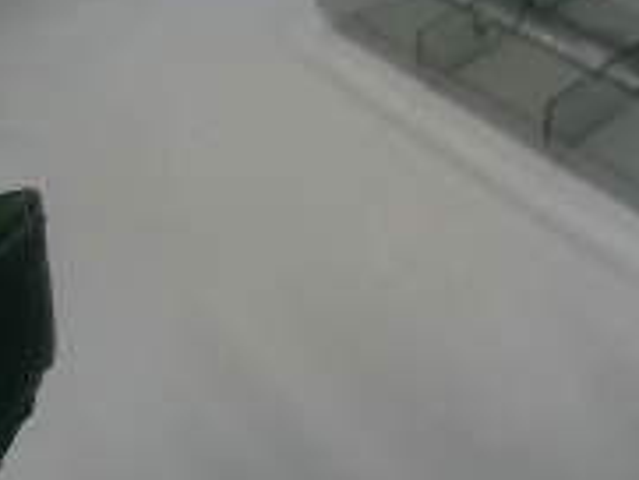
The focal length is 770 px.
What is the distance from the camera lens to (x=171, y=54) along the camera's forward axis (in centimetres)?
31.6

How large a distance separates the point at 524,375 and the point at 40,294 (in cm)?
14.6

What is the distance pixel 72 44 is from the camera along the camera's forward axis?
0.330 meters

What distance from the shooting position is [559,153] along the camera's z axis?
242 mm

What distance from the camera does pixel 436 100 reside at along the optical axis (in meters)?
0.277

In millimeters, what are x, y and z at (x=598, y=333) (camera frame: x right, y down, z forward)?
(74, 25, 204)

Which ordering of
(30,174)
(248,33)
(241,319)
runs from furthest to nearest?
(248,33) > (30,174) > (241,319)

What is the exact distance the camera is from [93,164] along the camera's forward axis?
0.273 m

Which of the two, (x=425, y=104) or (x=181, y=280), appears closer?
(x=181, y=280)

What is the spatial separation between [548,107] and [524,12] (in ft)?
0.266

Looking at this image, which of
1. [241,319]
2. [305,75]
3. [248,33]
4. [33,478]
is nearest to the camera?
[33,478]

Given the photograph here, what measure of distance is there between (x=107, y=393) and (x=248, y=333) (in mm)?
40

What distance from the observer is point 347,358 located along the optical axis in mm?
208

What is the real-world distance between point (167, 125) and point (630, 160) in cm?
16.1

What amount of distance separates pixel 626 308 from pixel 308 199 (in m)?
0.102

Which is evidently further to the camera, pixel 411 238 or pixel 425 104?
pixel 425 104

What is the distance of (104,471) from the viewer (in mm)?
194

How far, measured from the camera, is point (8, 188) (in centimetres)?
26.9

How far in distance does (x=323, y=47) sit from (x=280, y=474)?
0.180 m

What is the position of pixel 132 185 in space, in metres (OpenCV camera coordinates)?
(-0.063, -0.019, 0.263)

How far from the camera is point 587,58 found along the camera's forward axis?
28.0 cm

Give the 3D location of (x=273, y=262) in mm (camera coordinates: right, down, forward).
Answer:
(-14, 6, 233)

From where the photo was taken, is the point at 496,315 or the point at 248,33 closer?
the point at 496,315
